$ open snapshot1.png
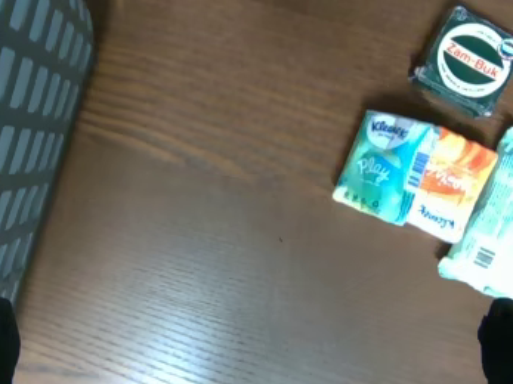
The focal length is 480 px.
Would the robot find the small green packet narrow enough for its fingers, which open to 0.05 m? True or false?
False
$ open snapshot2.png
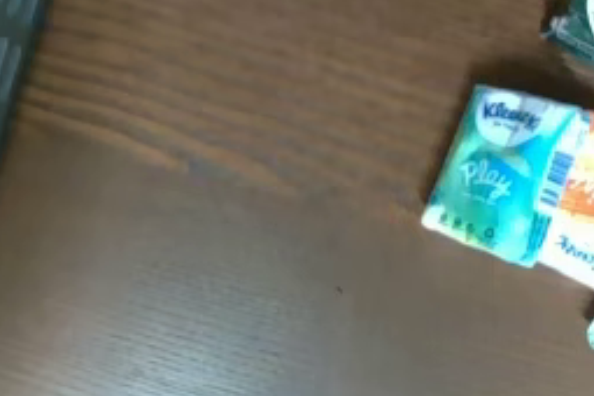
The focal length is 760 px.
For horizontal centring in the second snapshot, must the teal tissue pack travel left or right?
left
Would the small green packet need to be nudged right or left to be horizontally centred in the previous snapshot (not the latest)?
left
